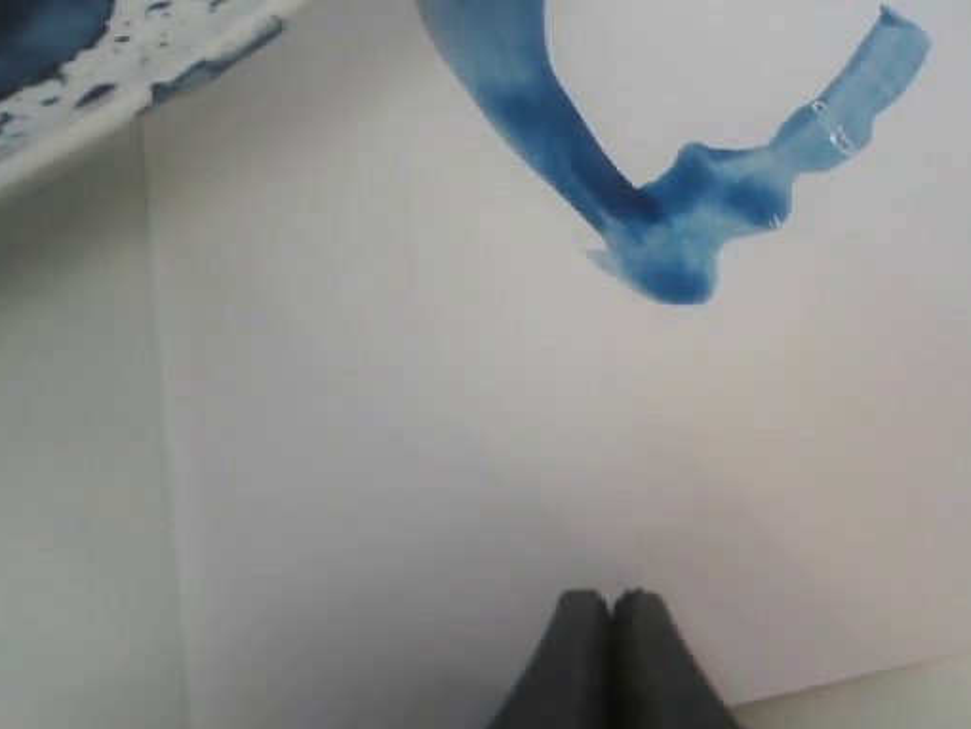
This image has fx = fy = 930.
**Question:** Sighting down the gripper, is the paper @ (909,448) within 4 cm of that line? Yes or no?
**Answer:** no

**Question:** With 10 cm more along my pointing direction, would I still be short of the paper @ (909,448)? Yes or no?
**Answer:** no

